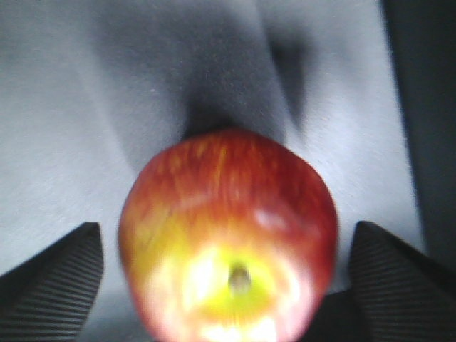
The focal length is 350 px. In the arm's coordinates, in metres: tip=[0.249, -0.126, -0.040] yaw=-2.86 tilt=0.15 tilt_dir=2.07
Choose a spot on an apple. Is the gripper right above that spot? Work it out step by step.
Apple: pixel (229, 224)
Where the gripper would land: (226, 249)
Offset right in the picture: about -0.001 m
Offset up in the picture: about 0.027 m
Picture right, in the arm's axes = (cos(yaw), sin(yaw)) = (cos(-2.86), sin(-2.86)) = (-0.961, -0.278)
Picture up, in the arm's axes = (-sin(yaw), cos(yaw)) = (0.278, -0.961)
Move = offset right * picture right + offset up * picture up = -0.001 * (-0.961, -0.278) + 0.027 * (0.278, -0.961) = (0.008, -0.026) m
Target = tip + move = (0.249, -0.126) + (0.008, -0.026) = (0.257, -0.152) m
Length of the move = sqrt(0.008^2 + (-0.026)^2) = 0.027 m
Lined up (within 0.02 m)? 0.027 >= 0.02, so no
